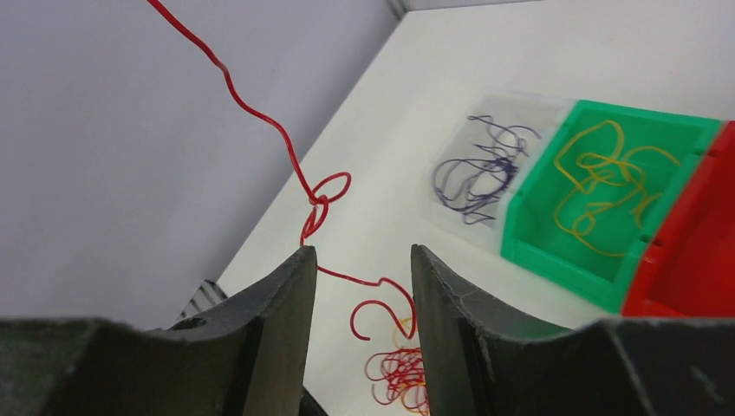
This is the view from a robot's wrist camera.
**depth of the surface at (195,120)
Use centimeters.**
~64.9 centimeters

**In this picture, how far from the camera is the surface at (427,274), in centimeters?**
~11.0 centimeters

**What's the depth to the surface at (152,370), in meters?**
~0.041 meters

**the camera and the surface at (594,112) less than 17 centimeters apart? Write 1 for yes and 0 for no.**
0

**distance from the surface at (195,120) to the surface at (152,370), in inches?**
~27.1 inches

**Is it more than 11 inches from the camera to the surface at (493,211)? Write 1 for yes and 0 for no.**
1

